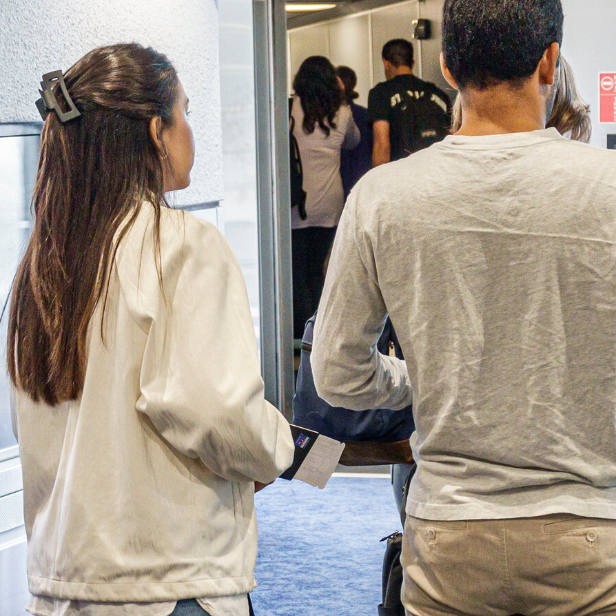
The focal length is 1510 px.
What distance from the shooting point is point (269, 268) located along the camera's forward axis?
7.21m

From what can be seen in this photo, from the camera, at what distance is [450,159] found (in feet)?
7.03

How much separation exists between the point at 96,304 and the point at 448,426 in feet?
1.74

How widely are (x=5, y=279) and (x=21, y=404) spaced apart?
3.23 m

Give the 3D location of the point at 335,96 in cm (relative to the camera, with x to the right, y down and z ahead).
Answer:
(13, -99, 709)

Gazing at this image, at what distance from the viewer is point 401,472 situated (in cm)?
345

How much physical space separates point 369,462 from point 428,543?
68cm

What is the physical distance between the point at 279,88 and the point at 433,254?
512 centimetres

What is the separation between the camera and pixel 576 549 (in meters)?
2.11

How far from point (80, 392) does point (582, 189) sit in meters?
0.74

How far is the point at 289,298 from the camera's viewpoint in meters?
7.31

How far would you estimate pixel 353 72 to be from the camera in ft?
23.2

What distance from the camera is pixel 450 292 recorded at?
2.13 meters

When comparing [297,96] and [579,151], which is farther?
[297,96]

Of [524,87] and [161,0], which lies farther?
[161,0]

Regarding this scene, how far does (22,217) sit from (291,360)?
2.23 metres

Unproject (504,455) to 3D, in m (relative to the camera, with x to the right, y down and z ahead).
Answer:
(0.28, 0.21, 2.13)

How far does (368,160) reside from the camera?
706 centimetres

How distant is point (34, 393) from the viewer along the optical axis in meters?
2.08

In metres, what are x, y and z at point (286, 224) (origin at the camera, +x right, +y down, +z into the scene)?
(-0.10, -0.40, 7.20)
